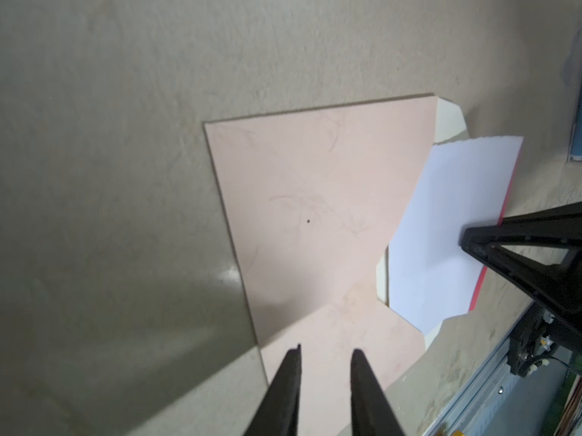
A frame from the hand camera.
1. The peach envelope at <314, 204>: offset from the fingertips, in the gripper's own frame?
It's 0.3 cm left, 4.6 cm up and 3.4 cm forward in the gripper's frame.
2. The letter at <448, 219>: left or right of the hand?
For the letter at <448, 219>, it's right.
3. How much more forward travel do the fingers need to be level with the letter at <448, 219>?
Estimated 8.0 cm.
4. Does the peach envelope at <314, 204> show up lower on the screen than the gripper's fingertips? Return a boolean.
False.
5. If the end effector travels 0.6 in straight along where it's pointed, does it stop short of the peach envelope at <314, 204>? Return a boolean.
True
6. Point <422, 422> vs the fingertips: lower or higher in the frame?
Point <422, 422> is lower in the frame.
